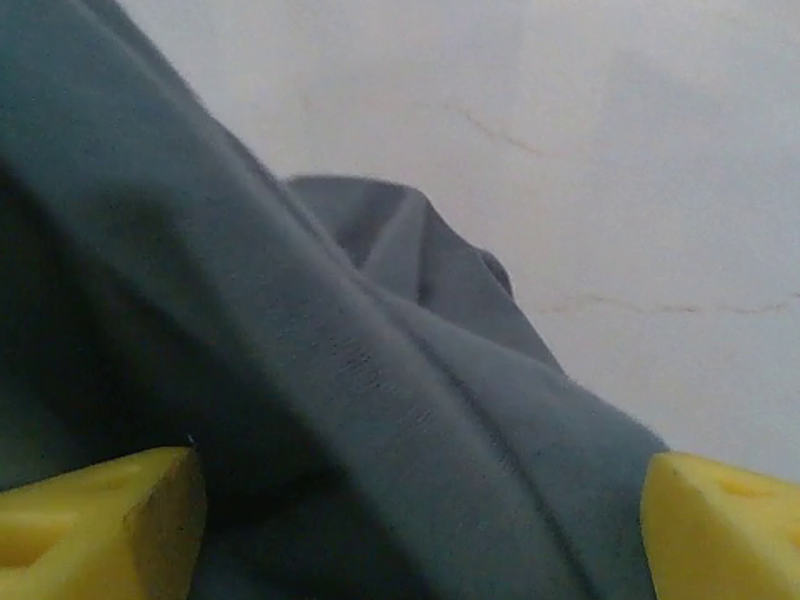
Relative to the end effector, the cloth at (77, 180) falls on the left.
The cloth is at a depth of 7.2 cm.
Aiming the end effector at the cloth requires, in the camera image, a move up.
